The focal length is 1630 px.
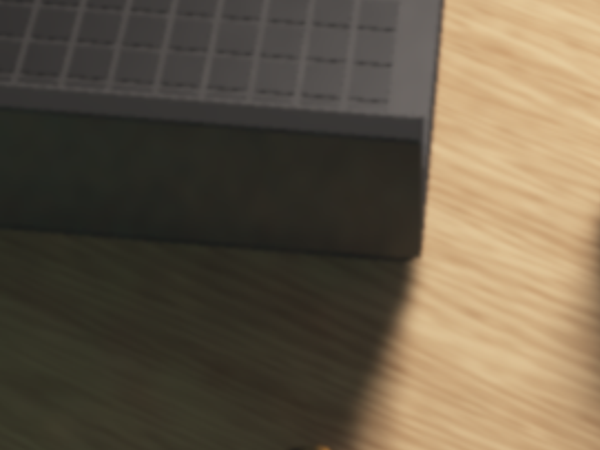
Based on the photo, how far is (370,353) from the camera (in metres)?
0.600

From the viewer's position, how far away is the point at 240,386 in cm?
59.4

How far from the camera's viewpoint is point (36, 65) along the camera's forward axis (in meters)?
0.665

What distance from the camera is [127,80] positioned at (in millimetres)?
660
